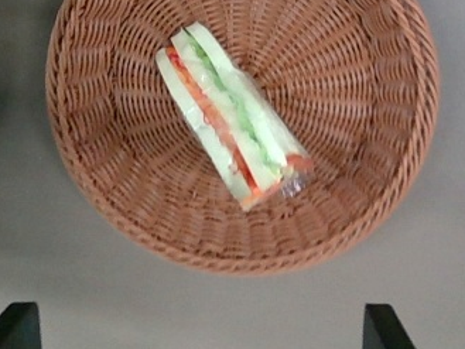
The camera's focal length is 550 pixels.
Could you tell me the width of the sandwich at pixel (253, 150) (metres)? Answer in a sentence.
The physical width of the sandwich at pixel (253, 150) comes out to 0.055 m.
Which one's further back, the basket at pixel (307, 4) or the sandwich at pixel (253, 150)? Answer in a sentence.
Comparing how far the basket at pixel (307, 4) and the sandwich at pixel (253, 150) are from the camera, the farther is the basket.
